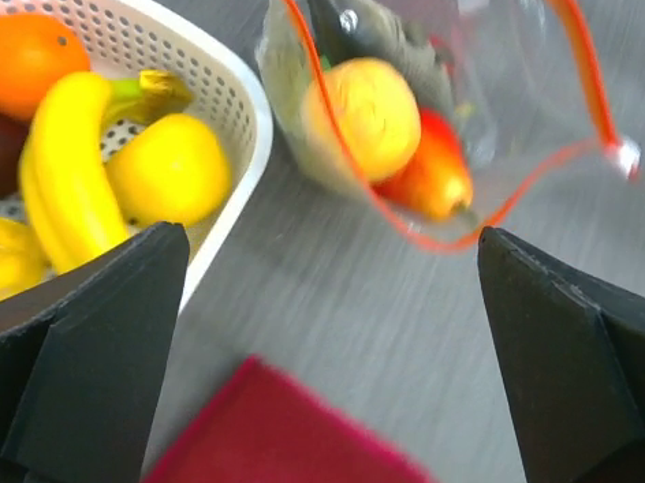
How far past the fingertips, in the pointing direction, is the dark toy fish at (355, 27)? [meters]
0.160 m
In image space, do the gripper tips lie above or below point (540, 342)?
Above
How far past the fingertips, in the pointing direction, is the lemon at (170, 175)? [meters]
0.131 m
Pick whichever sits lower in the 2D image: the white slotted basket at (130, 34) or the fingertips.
The fingertips
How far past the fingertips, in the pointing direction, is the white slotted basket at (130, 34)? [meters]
0.241 m
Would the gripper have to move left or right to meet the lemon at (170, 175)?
Left
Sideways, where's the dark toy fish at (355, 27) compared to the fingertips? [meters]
Right 0.012 m
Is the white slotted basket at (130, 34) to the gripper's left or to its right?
Left
